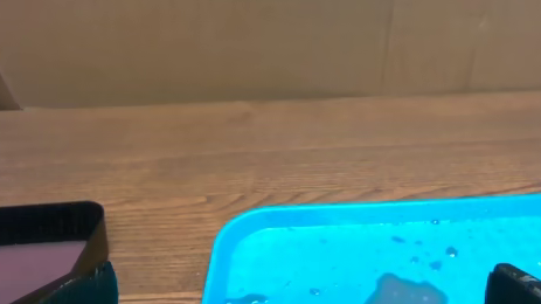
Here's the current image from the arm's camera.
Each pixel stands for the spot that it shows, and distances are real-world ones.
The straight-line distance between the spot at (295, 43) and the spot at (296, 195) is 274 millimeters.
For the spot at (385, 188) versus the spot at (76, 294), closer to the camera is the spot at (76, 294).
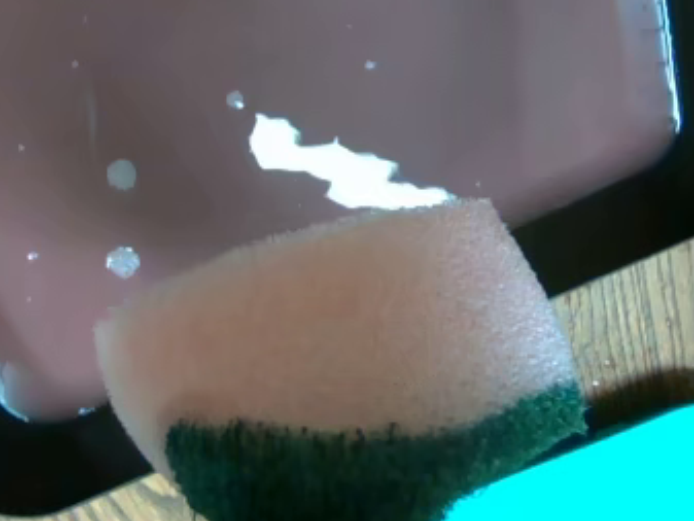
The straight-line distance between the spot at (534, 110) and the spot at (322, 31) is 75 millimeters.
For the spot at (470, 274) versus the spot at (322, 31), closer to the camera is the spot at (470, 274).
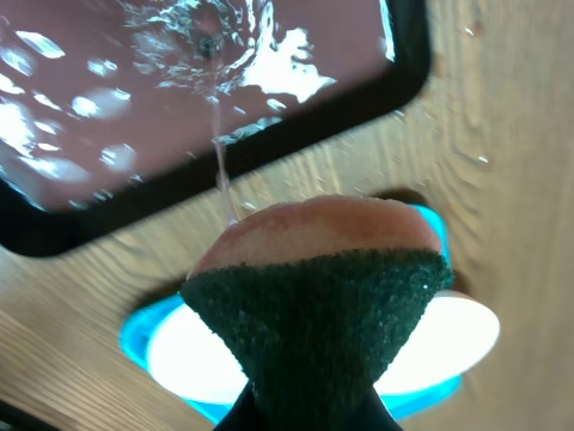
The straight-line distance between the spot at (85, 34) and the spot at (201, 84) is 63 millimeters.
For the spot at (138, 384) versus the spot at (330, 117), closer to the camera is the spot at (330, 117).
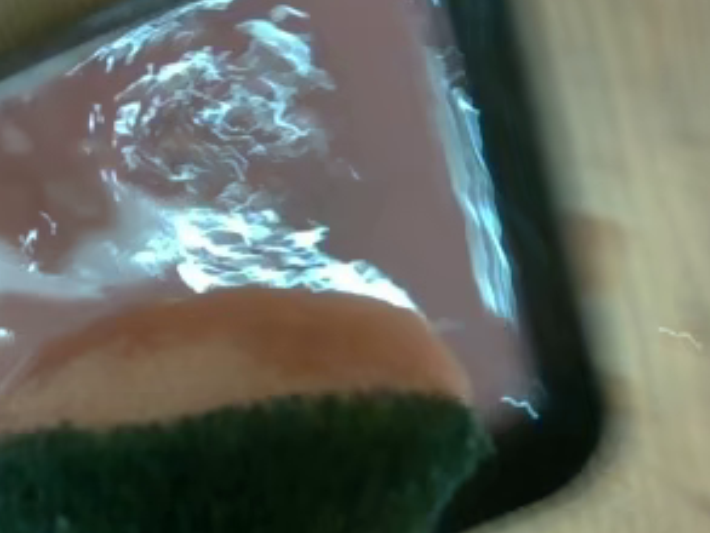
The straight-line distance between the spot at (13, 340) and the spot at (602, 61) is 197 millimeters.
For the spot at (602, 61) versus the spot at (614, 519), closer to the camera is the spot at (602, 61).
